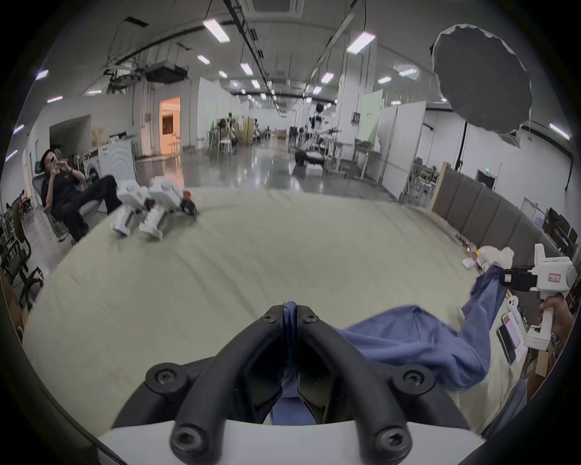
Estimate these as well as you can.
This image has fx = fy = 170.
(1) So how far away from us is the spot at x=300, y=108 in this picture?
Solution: 546.0 cm.
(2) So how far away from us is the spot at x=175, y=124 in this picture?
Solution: 463.6 cm.
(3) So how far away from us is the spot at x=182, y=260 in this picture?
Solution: 39.3 cm.
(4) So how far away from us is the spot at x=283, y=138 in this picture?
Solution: 594.2 cm.
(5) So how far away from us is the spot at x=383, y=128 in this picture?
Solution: 289.7 cm.
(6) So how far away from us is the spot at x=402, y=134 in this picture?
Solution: 226.9 cm.
